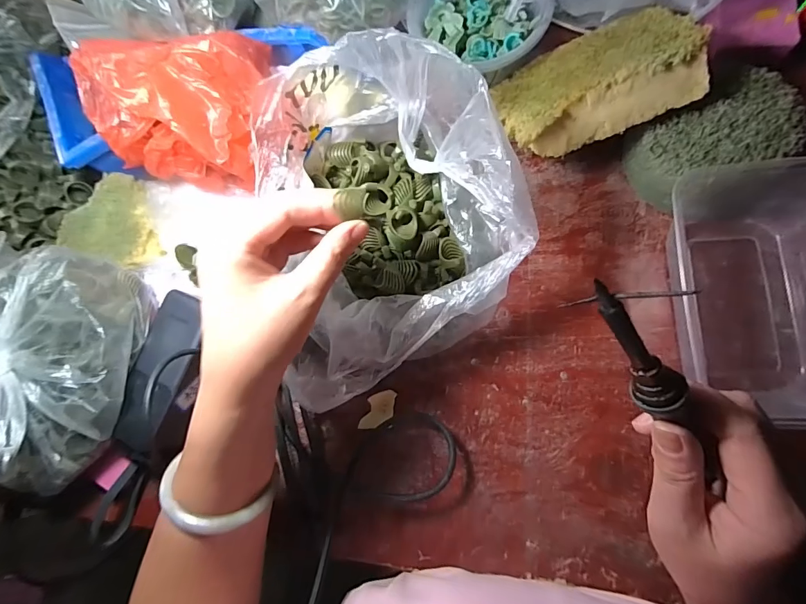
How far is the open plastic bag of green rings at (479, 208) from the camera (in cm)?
29.4
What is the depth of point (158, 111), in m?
0.285
